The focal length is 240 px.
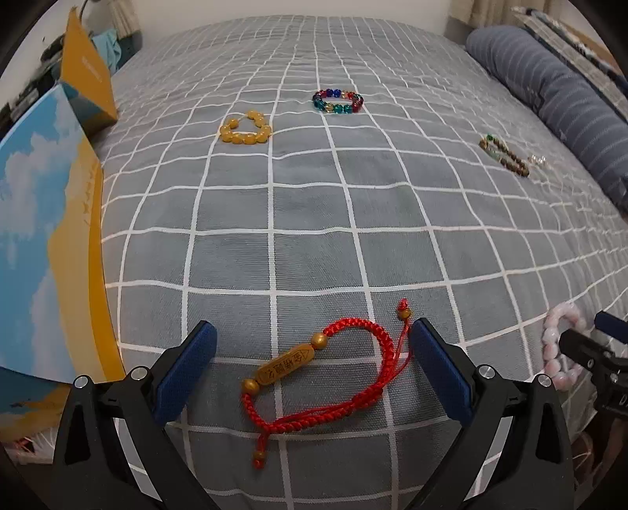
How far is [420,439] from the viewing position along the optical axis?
81 millimetres

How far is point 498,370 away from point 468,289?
0.05 metres

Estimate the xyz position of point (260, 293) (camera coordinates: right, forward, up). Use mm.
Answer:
(-27, 121, -18)

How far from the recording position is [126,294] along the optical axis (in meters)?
0.11

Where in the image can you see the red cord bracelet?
[318, 372]

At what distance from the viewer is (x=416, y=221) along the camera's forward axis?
0.14 m

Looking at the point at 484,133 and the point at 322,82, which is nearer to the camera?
the point at 484,133

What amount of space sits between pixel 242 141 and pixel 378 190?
0.12 metres

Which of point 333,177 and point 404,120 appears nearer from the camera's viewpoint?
point 333,177

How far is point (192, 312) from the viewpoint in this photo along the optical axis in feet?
0.37

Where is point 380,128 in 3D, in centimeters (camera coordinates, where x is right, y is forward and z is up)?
(6.2, 19.3, 11.8)

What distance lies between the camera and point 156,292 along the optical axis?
0.11m

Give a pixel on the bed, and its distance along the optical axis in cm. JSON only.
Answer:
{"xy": [314, 243], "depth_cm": 13.6}

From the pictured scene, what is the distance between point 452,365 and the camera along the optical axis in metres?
0.07

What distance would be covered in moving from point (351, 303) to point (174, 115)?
0.28m

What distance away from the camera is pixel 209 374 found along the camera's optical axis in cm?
9.8

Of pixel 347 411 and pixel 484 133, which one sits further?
pixel 484 133

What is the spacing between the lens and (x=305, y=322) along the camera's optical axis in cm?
11.5

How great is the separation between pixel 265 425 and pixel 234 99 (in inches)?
12.23
